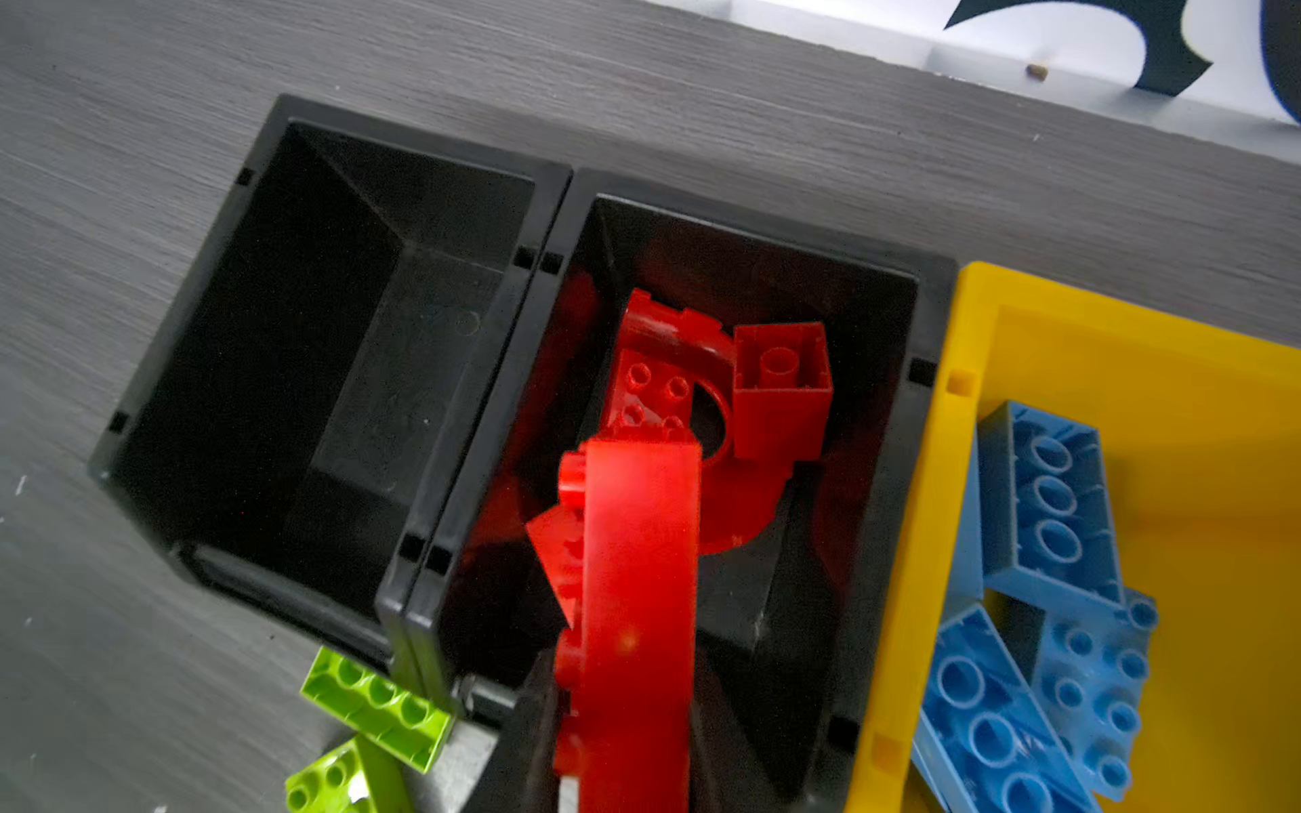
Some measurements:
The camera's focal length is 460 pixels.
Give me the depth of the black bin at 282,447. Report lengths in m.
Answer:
0.202
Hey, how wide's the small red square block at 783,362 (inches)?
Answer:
1.3
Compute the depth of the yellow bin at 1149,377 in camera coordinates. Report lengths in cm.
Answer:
13.3
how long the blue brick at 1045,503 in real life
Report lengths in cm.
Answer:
6.3
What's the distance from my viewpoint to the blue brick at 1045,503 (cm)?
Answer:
15.2
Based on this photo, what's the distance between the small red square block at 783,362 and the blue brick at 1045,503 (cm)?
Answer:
9.6
